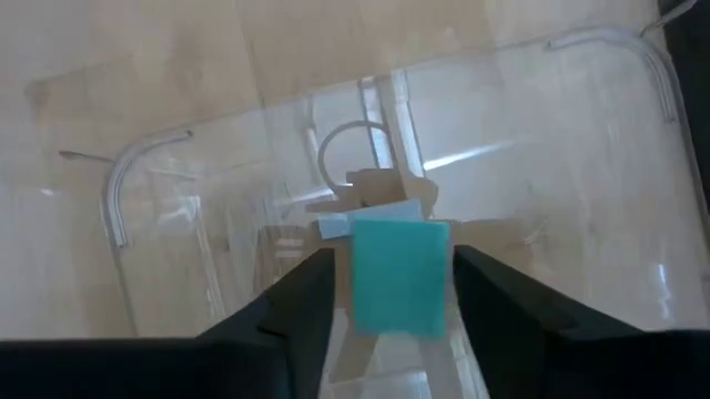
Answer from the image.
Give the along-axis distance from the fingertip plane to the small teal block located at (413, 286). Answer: 0.012m
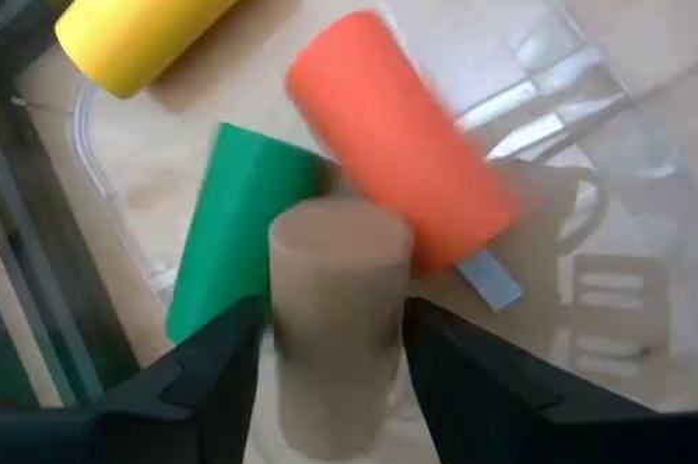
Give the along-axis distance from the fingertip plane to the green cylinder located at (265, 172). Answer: 0.010m
